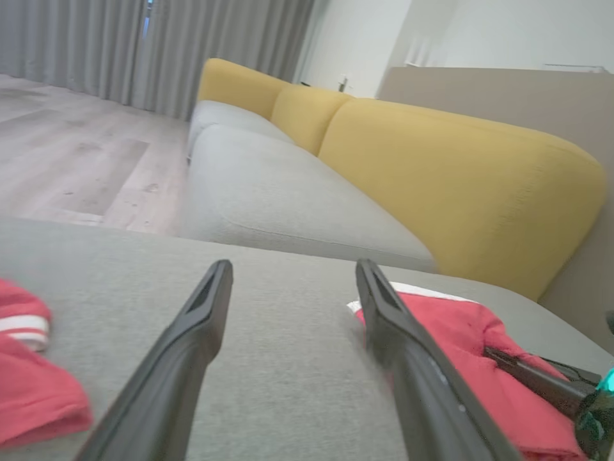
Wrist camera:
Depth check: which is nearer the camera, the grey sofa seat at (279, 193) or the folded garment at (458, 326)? folded garment
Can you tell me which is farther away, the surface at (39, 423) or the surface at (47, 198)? surface at (47, 198)
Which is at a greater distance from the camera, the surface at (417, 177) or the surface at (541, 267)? surface at (417, 177)
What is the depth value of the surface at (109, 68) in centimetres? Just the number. 284.7
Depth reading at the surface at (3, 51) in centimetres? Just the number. 251.5
